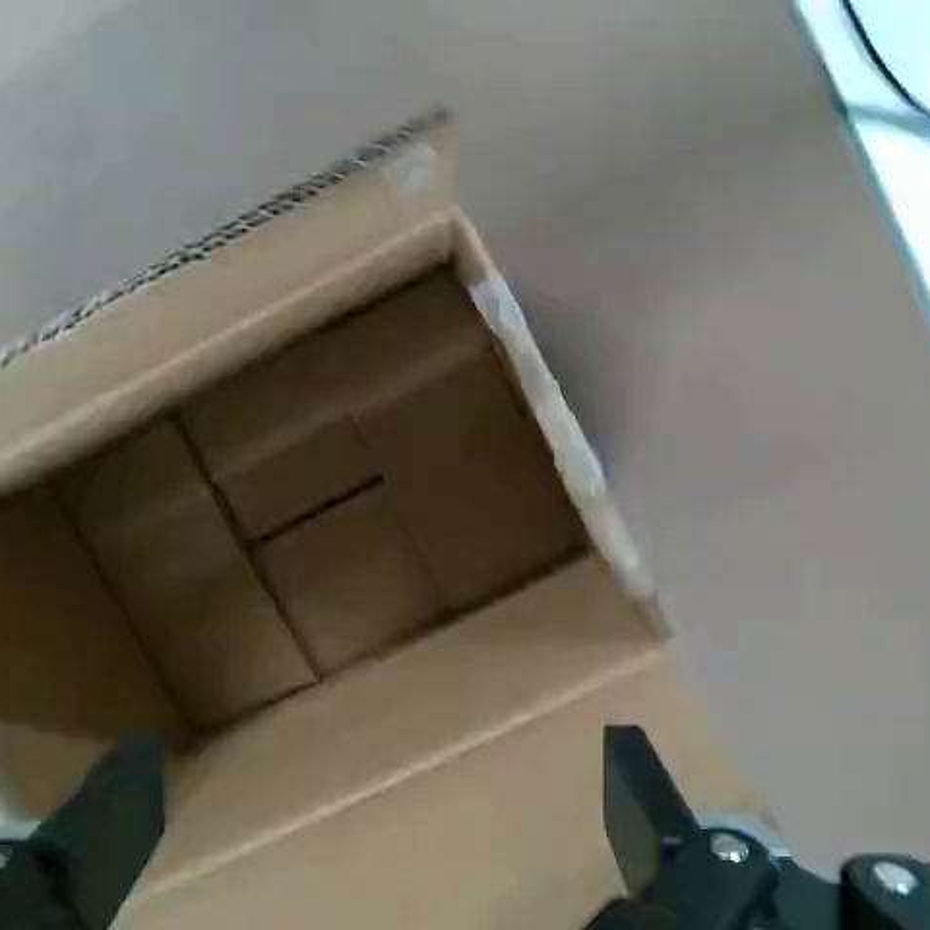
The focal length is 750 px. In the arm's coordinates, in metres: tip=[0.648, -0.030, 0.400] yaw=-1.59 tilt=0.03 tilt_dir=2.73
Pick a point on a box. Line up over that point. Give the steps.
Box: at (276, 512)
Spot straight below the gripper: (427, 465)
Error right in the image ≈ -0.111 m
Error up in the image ≈ -0.033 m
Image right, in the arm's axes = (cos(yaw), sin(yaw)) = (cos(-1.59), sin(-1.59)) = (-0.019, -1.000)
Image up, in the arm's axes = (-sin(yaw), cos(yaw)) = (1.000, -0.019)
Move = error right × image right + error up × image up = -0.111 × (-0.019, -1.000) + (-0.033) × (1.000, -0.019) = (-0.031, 0.112) m
Goal = tip + move = (0.648, -0.030) + (-0.031, 0.112) = (0.617, 0.082) m
Distance to move = √((-0.031)² + 0.112²) = 0.116 m
Lined up already (within 0.02 m)? 0.116 ≥ 0.02, so no
